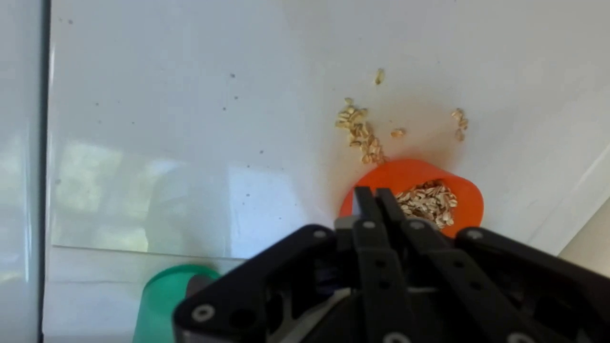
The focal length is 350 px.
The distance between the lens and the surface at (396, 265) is 9.7 centimetres.
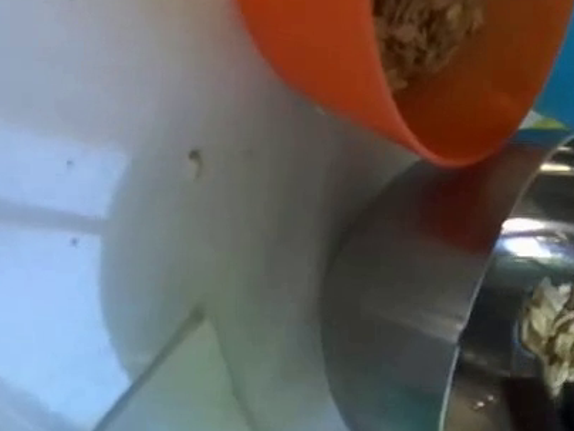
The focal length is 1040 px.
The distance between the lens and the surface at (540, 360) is 32.4 centimetres.
